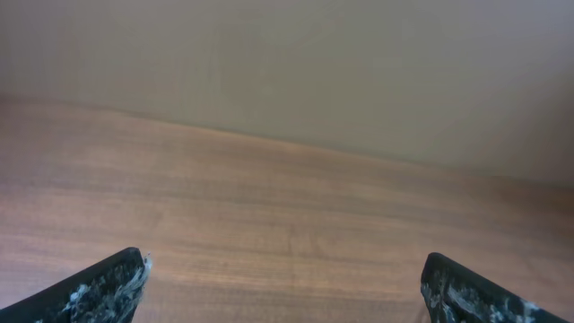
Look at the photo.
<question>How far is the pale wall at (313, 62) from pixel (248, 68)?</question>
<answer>128 millimeters</answer>
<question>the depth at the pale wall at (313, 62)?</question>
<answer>575 millimeters</answer>
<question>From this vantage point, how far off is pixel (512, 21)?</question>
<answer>565 millimeters</answer>
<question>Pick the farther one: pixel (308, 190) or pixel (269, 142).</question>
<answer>Pixel (269, 142)</answer>
